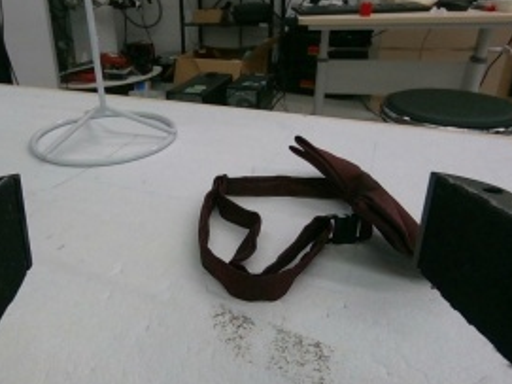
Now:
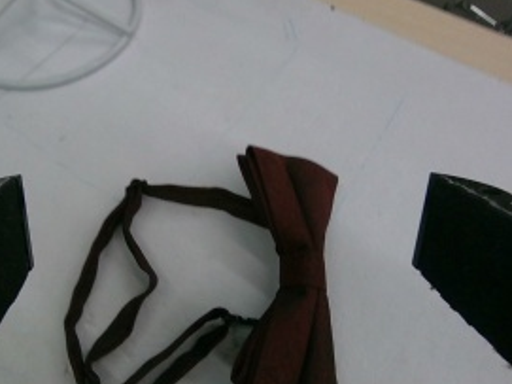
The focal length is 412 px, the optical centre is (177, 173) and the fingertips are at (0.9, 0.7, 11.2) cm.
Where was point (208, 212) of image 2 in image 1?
[276, 199]
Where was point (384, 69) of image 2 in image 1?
[356, 132]
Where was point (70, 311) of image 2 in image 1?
[201, 241]
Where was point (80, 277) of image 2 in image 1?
[199, 227]
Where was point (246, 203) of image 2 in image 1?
[304, 182]
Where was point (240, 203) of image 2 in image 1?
[300, 183]
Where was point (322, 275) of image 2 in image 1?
[381, 188]
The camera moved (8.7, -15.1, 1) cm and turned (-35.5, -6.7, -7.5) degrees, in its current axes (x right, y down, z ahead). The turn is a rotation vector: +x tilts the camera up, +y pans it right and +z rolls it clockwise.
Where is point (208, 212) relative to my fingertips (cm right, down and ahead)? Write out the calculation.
Same point in image 1: (276, 199)
Lens distortion: small
Corrected for the turn = (276, 199) rotated by (35.5, 6.7, 7.5) degrees = (366, -67)
Shift in y = -67 − 212 = -279 px
Pixels from centre = -67 − 173 = -240 px
Depth = (focal length × move down − pixels from centre × move ahead) / shift = (412 × (-15.1) − (-240) × 1) / (-279) = (-6221.2 − (-240)) / (-279) = -5981.2 / (-279) = 21.4 cm
Right of the camera = (x − centre x) × depth / focal length = (208 − 177) × 21.4 / 412 = 1.6 cm
Down from the camera = (y − centre y) × depth / focal length = (212 − 173) × 21.4 / 412 = 2.0 cm
Offset = (right, down, depth) − fingertips = (1.6, 2.0, 21.4) − (0.9, 0.7, 11.2) = (0.7, 1.3, 10.2) cm
Is that point where the fingertips would close? no
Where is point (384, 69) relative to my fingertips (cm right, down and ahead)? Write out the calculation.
Same point in image 1: (356, 132)
Lens distortion: small
Corrected for the turn = (356, 132) rotated by (35.5, 6.7, 7.5) degrees = (512, -160)
Shift in y = -160 − 69 = -229 px
Pixels from centre = -160 − 173 = -333 px
Depth = (focal length × move down − pixels from centre × move ahead) / shift = (412 × (-15.1) − (-333) × 1) / (-229) = (-6221.2 − (-333)) / (-229) = -5888.2 / (-229) = 25.7 cm
Right of the camera = (x − centre x) × depth / focal length = (384 − 177) × 25.7 / 412 = 12.9 cm
Down from the camera = (y − centre y) × depth / focal length = (69 − 173) × 25.7 / 412 = -6.5 cm
Offset = (right, down, depth) − fingertips = (12.9, -6.5, 25.7) − (0.9, 0.7, 11.2) = (12.0, -7.2, 14.5) cm
Is that point where the fingertips would close? no
